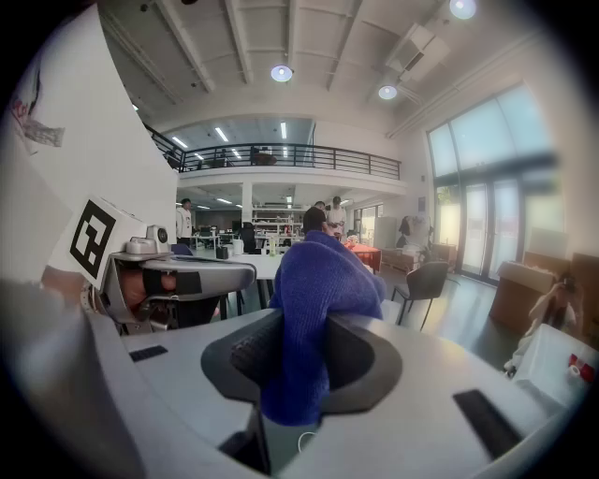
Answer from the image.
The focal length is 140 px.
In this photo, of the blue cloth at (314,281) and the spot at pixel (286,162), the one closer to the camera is the blue cloth at (314,281).
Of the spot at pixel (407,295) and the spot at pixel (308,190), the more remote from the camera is the spot at pixel (308,190).
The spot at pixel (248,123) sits 4.74 m from the camera.
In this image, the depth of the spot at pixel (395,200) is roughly 5.01 m.
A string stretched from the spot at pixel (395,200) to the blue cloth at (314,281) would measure 6.37 m.
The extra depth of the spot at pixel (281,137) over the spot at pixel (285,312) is 5.84 m.
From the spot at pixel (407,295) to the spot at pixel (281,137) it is 7.59 m.
